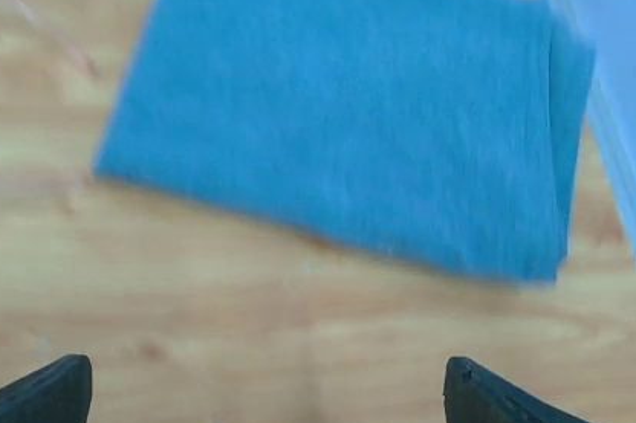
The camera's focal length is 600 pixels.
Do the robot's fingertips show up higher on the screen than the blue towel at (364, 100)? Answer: no
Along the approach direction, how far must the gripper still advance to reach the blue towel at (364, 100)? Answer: 20.1 cm
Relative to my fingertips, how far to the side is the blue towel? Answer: 4.6 cm right
